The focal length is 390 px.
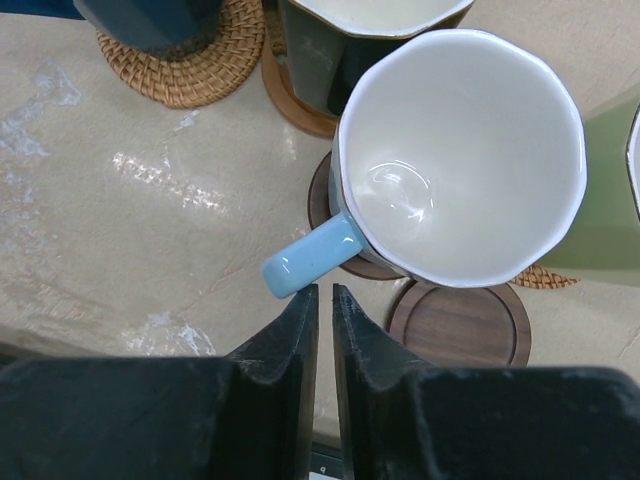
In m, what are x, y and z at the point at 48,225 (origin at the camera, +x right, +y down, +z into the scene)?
(-0.166, -0.012, 0.230)

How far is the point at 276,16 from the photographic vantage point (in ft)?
0.474

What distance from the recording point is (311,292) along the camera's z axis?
134 millimetres

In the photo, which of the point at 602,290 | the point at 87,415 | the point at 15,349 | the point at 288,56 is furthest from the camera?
the point at 602,290

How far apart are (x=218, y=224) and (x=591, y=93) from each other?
25.3 cm

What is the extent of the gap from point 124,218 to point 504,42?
214 millimetres

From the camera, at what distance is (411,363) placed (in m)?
0.074

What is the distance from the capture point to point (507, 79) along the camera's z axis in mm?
132

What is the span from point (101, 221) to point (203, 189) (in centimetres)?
6.3

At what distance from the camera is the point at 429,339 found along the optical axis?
23.6 centimetres

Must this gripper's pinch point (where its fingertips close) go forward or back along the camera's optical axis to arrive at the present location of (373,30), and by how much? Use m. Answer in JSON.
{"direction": "back", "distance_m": 0.026}

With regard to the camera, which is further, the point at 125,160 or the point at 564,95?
the point at 125,160

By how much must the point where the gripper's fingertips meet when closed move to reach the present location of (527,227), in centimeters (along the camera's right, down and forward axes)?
(6.9, -2.4, -1.7)

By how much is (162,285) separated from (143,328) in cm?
2.8

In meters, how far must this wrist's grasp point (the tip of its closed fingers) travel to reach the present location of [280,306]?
0.094

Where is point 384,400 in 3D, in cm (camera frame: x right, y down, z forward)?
(0.6, 1.8, 4.5)

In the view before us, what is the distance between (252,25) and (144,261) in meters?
0.156

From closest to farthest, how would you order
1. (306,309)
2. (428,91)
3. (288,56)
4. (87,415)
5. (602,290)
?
1. (87,415)
2. (306,309)
3. (428,91)
4. (288,56)
5. (602,290)

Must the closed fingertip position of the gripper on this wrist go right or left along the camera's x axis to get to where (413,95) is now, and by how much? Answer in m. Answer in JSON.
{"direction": "right", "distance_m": 0.031}

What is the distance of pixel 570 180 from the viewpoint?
5.02 inches

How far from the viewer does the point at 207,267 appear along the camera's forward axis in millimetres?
235

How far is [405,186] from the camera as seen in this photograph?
0.753 feet

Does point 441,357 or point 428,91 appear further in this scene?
point 441,357

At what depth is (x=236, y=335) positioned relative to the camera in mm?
235

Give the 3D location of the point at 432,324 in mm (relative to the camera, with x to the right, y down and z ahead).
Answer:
(63, 47, 236)

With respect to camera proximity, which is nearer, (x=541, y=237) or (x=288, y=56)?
(x=541, y=237)

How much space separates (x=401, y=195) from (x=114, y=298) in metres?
0.180
